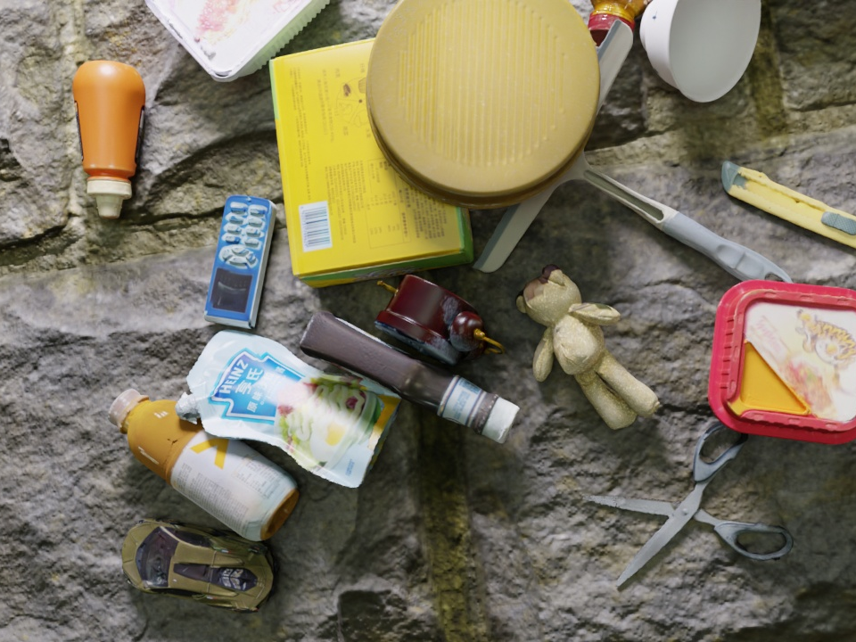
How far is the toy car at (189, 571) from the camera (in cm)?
75.4
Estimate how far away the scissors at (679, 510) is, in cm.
70.3
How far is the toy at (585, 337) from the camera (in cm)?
71.1
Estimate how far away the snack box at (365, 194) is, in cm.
74.9
